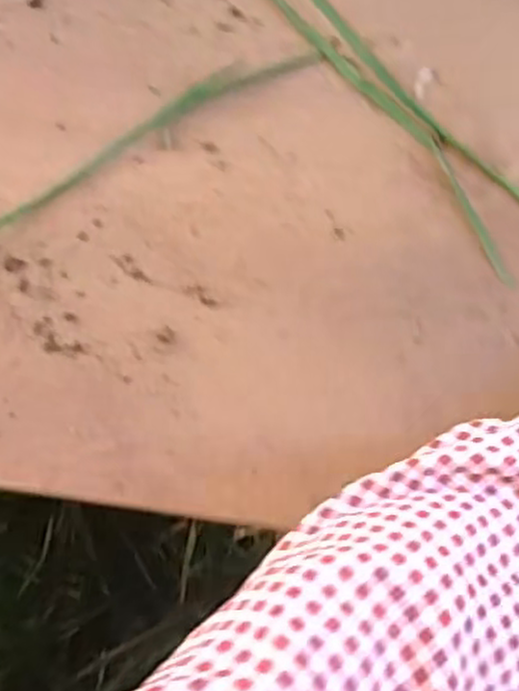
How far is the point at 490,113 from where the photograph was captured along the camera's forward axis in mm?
456

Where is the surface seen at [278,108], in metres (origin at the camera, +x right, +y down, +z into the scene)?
(0.014, -0.152, 0.484)

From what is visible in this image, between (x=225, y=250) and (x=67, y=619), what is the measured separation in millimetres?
416

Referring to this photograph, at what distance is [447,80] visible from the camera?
47.2 cm

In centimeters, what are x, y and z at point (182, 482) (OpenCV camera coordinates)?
(-3.9, 7.3, 40.6)

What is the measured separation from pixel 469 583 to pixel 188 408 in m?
0.20

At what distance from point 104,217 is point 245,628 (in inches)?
11.99

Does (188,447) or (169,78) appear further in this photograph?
(169,78)

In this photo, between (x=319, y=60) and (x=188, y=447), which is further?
(x=319, y=60)

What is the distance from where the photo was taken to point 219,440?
0.41 m

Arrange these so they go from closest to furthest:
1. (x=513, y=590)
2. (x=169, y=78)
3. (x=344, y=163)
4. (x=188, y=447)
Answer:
(x=513, y=590), (x=188, y=447), (x=344, y=163), (x=169, y=78)

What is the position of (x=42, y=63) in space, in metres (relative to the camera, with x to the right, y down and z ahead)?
(-0.143, -0.191, 0.538)

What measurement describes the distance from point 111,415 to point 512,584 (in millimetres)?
241

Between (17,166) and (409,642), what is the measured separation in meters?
0.39

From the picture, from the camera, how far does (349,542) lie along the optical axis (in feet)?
0.89

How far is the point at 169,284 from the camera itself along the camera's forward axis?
0.46m

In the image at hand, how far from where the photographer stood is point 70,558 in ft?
2.32

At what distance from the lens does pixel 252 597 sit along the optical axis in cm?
25.8

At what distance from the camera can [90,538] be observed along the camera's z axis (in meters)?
0.72

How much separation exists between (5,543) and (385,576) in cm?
49.1

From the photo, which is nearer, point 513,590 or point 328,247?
point 513,590

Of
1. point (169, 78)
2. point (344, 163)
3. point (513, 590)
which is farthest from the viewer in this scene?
point (169, 78)

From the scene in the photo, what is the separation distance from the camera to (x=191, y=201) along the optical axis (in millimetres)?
473
